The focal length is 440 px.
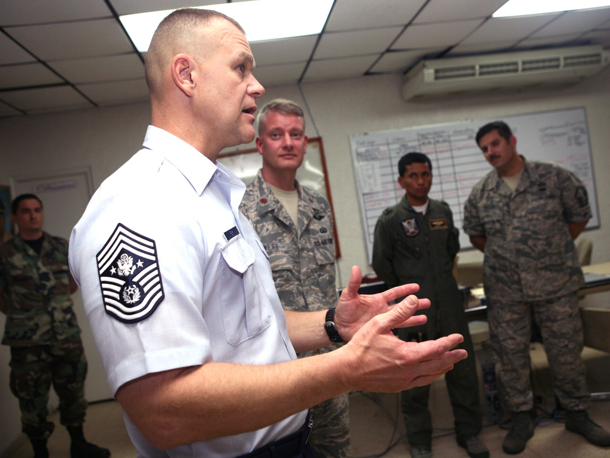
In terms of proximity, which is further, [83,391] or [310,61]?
[310,61]

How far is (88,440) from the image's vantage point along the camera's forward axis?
324 cm

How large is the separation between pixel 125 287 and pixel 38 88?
137 inches

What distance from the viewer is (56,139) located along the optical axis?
13.3 ft

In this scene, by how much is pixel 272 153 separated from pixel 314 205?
321 millimetres

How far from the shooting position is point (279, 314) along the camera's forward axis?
3.11 ft

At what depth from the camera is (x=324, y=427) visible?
1.80 m

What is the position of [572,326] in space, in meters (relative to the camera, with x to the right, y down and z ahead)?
(1.51, 0.55, 2.48)

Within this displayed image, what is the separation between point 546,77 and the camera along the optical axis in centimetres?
418

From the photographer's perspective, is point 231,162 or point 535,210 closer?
point 535,210

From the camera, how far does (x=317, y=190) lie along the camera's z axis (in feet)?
13.7

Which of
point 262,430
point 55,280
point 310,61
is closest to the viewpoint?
point 262,430

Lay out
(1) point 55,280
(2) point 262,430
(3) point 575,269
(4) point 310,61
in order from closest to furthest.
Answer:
(2) point 262,430 < (3) point 575,269 < (1) point 55,280 < (4) point 310,61

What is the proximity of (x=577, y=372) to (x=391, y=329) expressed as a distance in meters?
2.32

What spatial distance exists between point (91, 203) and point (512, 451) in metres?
2.55

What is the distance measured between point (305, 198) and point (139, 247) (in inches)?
60.4

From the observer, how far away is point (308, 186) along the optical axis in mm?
4262

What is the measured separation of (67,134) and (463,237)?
12.8 ft

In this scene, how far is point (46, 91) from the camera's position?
136 inches

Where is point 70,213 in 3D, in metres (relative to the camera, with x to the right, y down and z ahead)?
(-2.16, -0.14, 4.06)

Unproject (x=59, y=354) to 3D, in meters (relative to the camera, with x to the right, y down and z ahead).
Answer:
(-1.66, 0.84, 2.96)

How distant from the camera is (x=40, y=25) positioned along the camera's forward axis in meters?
2.44

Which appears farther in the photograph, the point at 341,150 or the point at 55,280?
the point at 341,150
